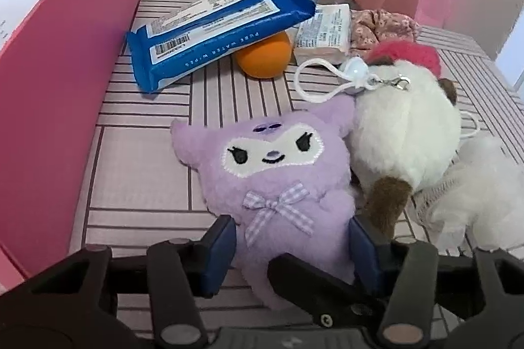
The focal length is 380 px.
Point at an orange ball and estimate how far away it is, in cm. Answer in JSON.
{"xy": [263, 60], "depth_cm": 26.3}
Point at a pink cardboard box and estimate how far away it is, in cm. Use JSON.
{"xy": [6, 4], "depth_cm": 28.1}
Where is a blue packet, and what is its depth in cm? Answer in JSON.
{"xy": [263, 4], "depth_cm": 25.3}
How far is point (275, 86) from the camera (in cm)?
28.3
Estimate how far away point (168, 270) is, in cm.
8.3
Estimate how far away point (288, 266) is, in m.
0.136
